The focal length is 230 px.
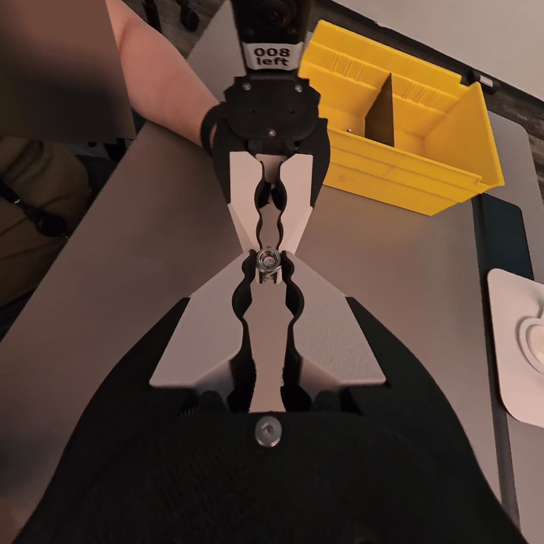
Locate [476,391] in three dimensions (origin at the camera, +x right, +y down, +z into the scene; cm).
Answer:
(28.0, 16.3, 31.3)

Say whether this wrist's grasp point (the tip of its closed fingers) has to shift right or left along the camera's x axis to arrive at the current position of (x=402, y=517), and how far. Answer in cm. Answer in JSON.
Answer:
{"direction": "right", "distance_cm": 2.4}

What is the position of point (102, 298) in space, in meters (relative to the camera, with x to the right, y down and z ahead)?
(-0.188, 0.029, 0.253)

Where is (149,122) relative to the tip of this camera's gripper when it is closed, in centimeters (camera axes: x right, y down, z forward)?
(-18.2, -21.0, 19.1)

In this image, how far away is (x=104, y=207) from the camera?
28.6 cm

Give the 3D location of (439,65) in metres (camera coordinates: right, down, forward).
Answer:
(1.544, -1.906, 2.102)

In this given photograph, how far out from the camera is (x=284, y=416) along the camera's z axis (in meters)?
0.05

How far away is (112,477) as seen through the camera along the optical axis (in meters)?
0.04

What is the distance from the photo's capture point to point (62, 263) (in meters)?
0.26

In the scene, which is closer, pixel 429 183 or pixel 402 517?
pixel 402 517

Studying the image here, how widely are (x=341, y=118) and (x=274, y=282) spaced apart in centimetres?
40.7

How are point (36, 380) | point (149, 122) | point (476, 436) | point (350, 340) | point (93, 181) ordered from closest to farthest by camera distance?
point (350, 340)
point (36, 380)
point (476, 436)
point (149, 122)
point (93, 181)

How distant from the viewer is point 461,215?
419 millimetres

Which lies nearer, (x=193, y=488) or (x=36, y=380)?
(x=193, y=488)

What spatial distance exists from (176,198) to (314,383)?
12.27 inches

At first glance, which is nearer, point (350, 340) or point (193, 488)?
point (193, 488)

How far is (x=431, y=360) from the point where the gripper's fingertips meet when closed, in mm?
305

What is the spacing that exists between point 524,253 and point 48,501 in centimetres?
63.9

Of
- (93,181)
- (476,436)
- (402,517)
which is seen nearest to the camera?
(402,517)

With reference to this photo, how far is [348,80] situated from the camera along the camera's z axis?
1.278 feet

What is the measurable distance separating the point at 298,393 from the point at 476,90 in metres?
0.54

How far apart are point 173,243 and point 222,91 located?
0.30 metres

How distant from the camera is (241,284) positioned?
10.1 centimetres

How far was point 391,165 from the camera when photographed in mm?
305

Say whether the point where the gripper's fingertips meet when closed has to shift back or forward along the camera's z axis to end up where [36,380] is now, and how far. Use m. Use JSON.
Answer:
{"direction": "forward", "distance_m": 0.067}

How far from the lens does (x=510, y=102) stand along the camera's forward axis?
215.1 centimetres

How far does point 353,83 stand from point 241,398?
1.691 feet
